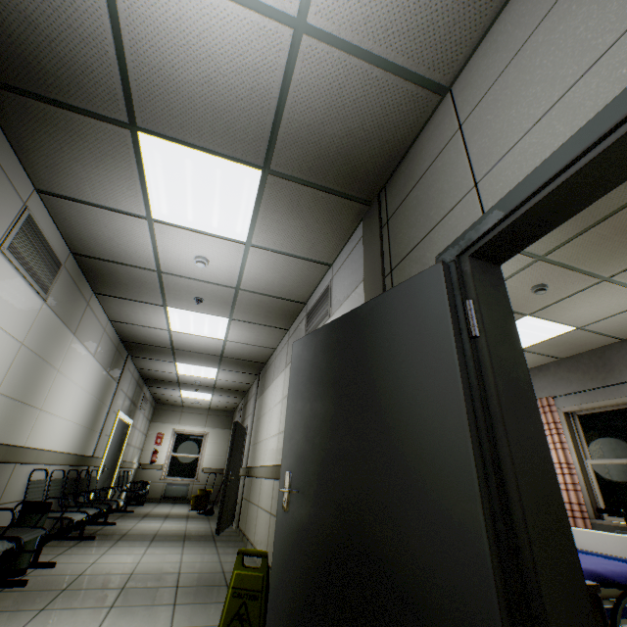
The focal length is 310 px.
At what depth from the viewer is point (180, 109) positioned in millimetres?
2201

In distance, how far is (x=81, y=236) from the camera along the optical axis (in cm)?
350

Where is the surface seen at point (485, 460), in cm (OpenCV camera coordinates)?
(64, 55, 117)

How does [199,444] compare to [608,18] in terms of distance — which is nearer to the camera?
[608,18]

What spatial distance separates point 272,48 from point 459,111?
3.84 ft

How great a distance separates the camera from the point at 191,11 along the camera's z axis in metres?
1.73

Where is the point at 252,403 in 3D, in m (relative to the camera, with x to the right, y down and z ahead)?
(-1.59, 2.32, 8.12)

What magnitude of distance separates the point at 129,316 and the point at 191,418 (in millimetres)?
8392

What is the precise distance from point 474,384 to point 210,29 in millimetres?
2351

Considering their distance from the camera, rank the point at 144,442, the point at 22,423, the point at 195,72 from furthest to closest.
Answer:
1. the point at 144,442
2. the point at 22,423
3. the point at 195,72

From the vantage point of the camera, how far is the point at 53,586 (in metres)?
2.99

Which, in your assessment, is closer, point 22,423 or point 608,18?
point 608,18

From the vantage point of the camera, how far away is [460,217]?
5.44 ft

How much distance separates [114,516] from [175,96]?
29.2 feet

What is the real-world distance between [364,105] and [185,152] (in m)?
1.42

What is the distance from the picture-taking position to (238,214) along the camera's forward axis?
10.0 ft

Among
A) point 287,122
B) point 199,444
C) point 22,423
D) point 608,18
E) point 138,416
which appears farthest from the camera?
point 199,444

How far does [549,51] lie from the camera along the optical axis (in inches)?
52.2

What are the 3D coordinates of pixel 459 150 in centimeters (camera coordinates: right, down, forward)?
(83, -93, 178)

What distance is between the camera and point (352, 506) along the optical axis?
1.56 m

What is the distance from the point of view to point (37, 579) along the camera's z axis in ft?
10.3

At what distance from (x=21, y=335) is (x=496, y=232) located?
13.9ft

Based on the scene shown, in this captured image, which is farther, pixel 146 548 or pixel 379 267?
pixel 146 548
